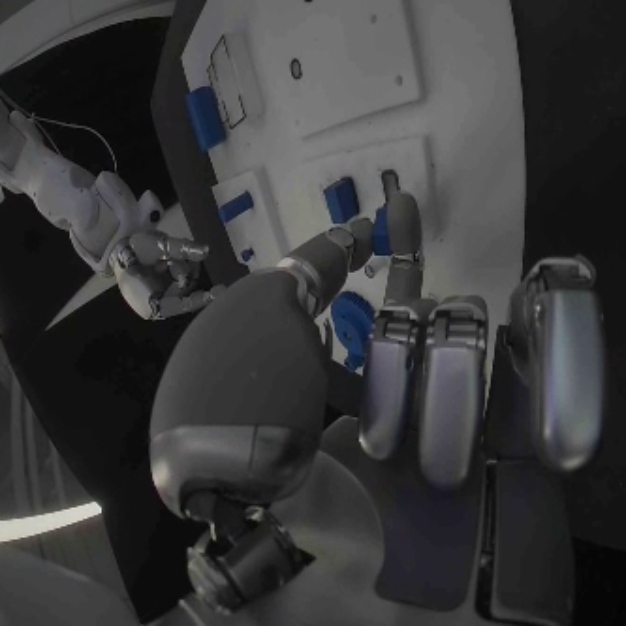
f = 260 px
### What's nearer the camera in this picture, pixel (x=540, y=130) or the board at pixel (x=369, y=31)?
Pretty sure it's pixel (x=540, y=130).

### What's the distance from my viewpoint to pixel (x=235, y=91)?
It's about 18.8 cm away.

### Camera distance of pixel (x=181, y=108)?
The depth is 36.4 cm.

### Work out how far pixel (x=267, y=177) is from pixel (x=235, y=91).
Somewhere around 7.9 cm.

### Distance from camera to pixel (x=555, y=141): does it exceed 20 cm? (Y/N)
N.

